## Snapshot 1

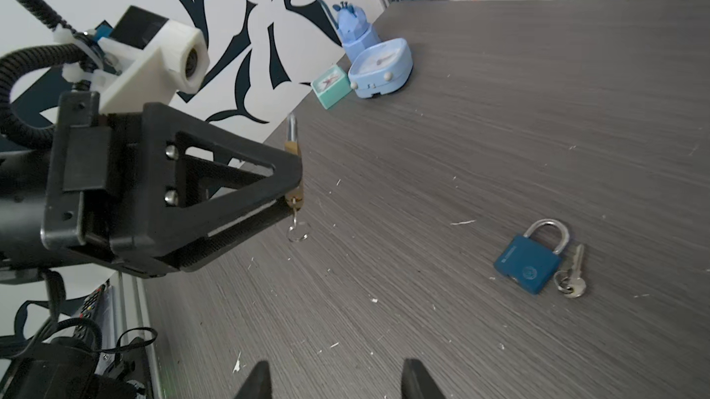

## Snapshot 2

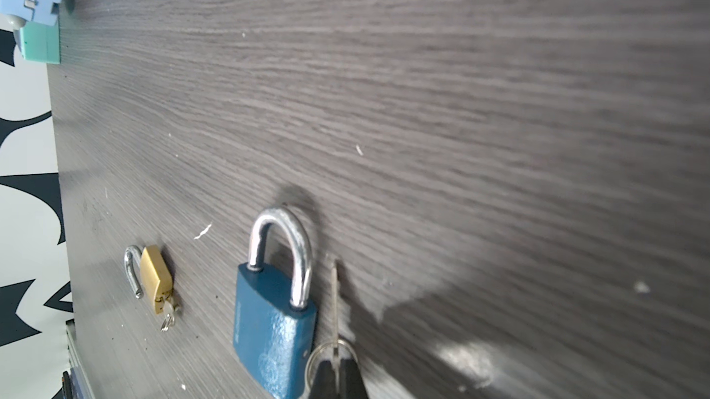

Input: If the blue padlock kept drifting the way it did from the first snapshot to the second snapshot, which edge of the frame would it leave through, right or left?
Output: left
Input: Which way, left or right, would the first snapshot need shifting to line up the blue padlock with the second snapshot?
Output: left
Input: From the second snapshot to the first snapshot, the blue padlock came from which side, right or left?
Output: left
